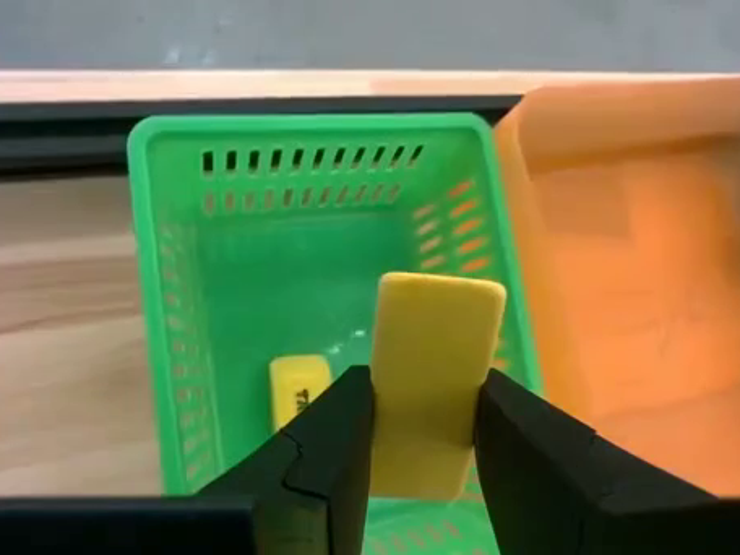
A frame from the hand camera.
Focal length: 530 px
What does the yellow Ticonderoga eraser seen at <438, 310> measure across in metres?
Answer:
0.019 meters.
